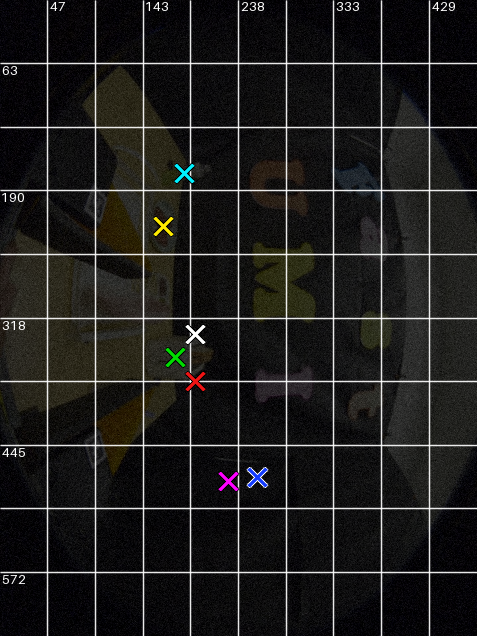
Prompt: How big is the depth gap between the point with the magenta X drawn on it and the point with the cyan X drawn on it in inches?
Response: 5.8 inches.

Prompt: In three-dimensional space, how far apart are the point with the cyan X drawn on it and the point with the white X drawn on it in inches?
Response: 27.4 inches.

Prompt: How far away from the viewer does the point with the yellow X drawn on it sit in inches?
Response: 27.8 inches.

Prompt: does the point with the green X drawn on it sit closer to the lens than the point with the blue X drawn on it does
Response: Yes.

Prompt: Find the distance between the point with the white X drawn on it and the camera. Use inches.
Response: 37.9 inches.

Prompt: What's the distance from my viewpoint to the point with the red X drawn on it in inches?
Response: 38.5 inches.

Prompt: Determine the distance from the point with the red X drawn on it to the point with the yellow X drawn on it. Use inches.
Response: 28.0 inches.

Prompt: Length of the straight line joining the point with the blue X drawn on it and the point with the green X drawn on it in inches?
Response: 29.0 inches.

